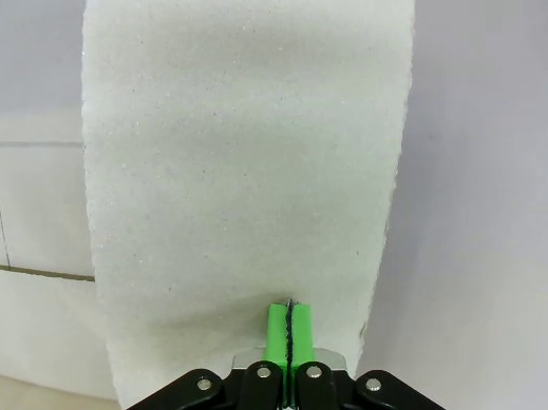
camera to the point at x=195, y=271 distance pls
around 12.9 cm
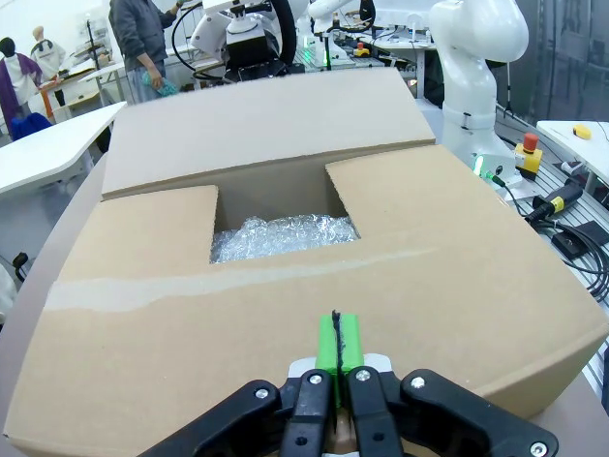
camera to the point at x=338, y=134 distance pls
around 33.3 cm
